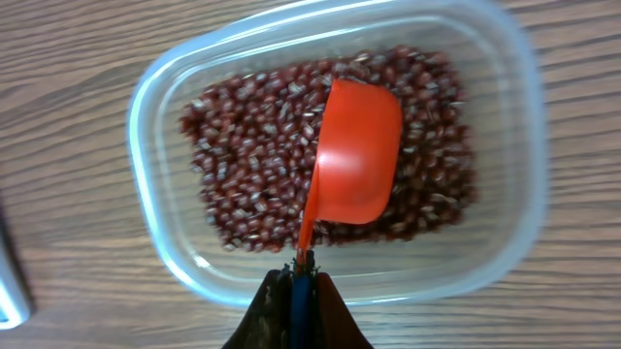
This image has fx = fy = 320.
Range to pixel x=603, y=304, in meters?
I'd say 0.181m.

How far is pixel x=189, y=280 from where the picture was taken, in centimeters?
About 22.5cm.

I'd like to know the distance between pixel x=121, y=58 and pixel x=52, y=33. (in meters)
roughly 0.053m

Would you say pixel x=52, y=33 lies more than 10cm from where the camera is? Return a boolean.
True

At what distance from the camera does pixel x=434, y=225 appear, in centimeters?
Looks like 15.1cm.

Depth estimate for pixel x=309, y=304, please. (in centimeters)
It's 7.5cm away.

